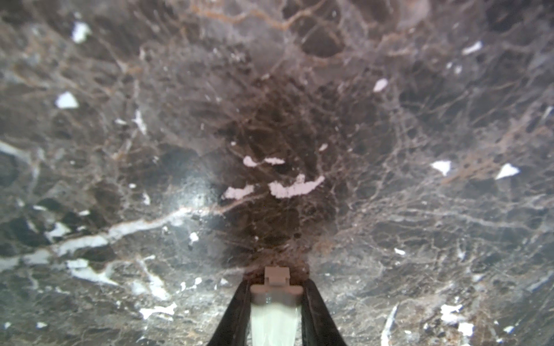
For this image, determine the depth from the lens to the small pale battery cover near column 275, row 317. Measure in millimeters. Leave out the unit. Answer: 89
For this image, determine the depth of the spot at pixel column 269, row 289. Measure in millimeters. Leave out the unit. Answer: 86
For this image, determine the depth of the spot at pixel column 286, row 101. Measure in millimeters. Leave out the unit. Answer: 64
